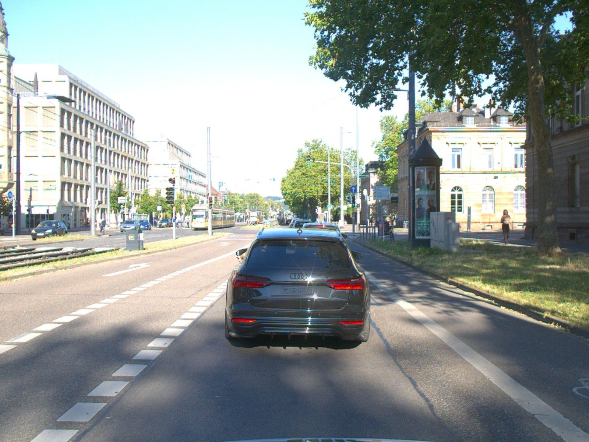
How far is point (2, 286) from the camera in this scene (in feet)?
43.9

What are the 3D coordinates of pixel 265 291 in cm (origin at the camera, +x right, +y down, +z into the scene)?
(-34, 78, 695)

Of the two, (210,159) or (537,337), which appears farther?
(210,159)

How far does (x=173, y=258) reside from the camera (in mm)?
23431

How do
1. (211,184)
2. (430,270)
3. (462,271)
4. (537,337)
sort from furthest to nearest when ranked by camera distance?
(211,184), (430,270), (462,271), (537,337)

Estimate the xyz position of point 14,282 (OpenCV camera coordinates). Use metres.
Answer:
(-6.66, 1.39, 14.25)

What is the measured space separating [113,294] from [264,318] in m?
6.21

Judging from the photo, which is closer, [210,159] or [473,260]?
[473,260]

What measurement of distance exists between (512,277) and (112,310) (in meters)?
9.36

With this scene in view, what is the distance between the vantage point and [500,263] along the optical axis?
59.0 feet

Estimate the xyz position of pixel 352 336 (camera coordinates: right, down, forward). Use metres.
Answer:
(0.66, 1.25, 6.78)

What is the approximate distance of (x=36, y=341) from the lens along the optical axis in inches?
295

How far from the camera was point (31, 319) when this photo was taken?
896cm

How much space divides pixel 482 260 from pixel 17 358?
51.4 ft

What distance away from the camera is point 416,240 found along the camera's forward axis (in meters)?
29.5

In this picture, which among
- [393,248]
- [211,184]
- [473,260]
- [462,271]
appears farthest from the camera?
[211,184]

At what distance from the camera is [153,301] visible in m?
11.1

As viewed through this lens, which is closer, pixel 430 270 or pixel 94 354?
pixel 94 354

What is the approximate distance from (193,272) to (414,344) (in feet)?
35.8

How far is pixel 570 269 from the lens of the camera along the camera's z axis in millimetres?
15484

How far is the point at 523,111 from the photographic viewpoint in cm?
2463

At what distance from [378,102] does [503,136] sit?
45291mm

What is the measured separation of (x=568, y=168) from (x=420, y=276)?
56.0 ft
